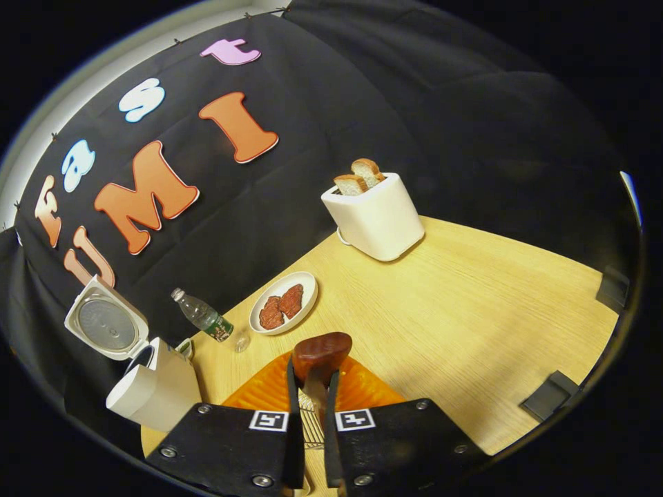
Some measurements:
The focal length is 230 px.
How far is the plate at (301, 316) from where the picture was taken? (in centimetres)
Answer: 41.0
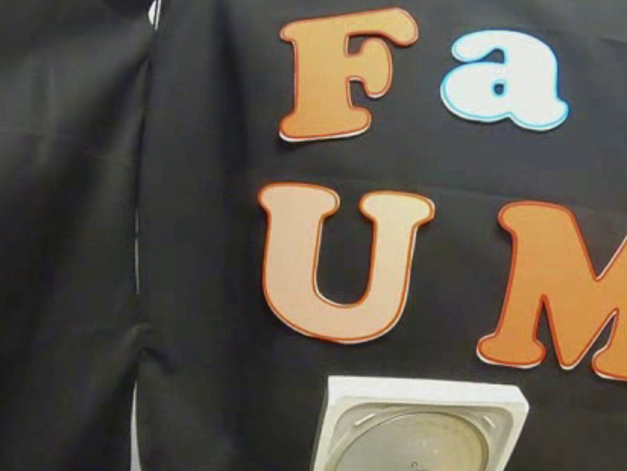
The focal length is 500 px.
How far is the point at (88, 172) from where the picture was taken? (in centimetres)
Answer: 88.8
